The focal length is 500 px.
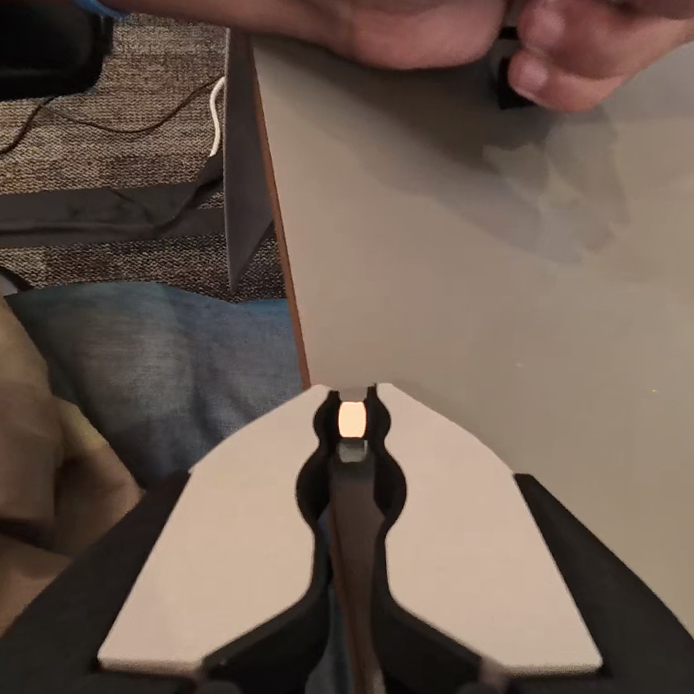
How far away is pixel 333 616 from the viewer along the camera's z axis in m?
0.129

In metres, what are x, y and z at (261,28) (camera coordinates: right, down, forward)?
(-0.027, -0.098, 0.181)

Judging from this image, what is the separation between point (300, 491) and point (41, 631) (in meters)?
0.044

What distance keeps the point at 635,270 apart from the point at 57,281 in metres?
0.972

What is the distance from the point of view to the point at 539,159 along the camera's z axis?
0.621 ft

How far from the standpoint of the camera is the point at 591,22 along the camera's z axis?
0.143 m

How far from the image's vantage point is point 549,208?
0.599 ft

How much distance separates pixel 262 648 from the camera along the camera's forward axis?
0.199 feet

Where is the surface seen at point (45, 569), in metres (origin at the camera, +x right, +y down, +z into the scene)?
(-0.097, 0.073, 0.152)

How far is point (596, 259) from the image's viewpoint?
0.177 metres

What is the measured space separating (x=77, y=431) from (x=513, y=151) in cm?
19.5

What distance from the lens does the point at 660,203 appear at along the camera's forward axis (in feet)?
0.621

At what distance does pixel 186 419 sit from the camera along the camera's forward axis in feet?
0.781

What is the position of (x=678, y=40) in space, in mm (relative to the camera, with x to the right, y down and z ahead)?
(89, -79, 149)

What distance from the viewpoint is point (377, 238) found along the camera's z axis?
6.69 inches
